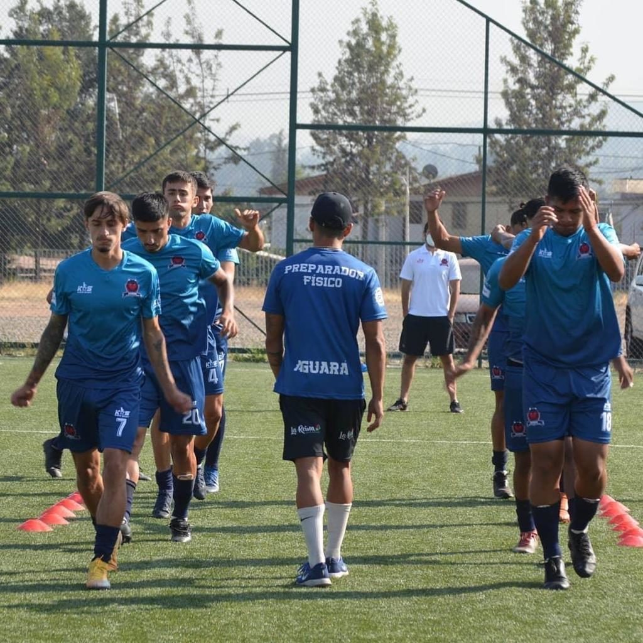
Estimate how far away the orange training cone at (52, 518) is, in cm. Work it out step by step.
Opposite edges: (43, 512), (66, 525)
True span ≈ 15.7 cm
Span in pixels = sqrt((66 - 43)^2 + (525 - 512)^2) = 26 px
Focal length ≈ 2460 px
Distance from the camera = focal length * true span / span in pixels = 2460 * 15.7 / 26 = 1485.5 cm
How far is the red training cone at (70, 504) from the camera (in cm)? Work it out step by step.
Opposite edges: (61, 499), (82, 510)
True span ≈ 15.0 cm
Span in pixels = sqrt((82 - 61)^2 + (510 - 499)^2) = 24 px
Distance from the camera = focal length * true span / span in pixels = 2460 * 15.0 / 24 = 1537.5 cm
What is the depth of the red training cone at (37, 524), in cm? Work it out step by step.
Opposite edges: (18, 528), (52, 528)
True span ≈ 20.1 cm
Span in pixels = 52 - 18 = 34 px
Distance from the camera = focal length * true span / span in pixels = 2460 * 20.1 / 34 = 1454.3 cm
